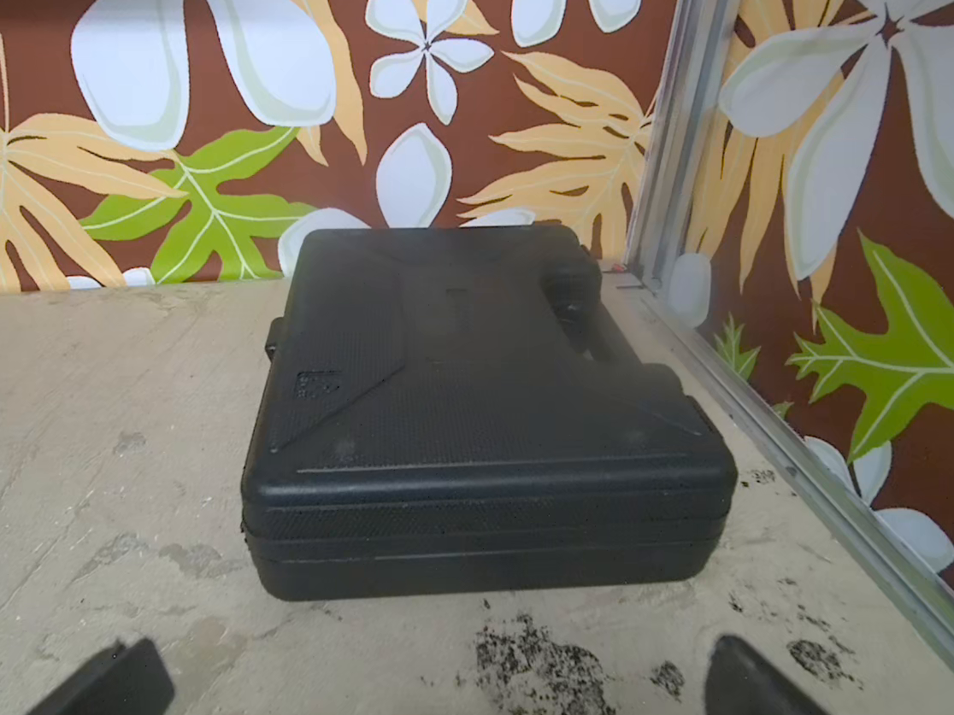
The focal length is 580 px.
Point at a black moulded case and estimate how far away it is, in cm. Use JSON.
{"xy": [473, 449], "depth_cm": 21.7}
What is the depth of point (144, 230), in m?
0.49
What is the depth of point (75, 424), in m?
0.33
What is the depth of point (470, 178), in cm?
50.4
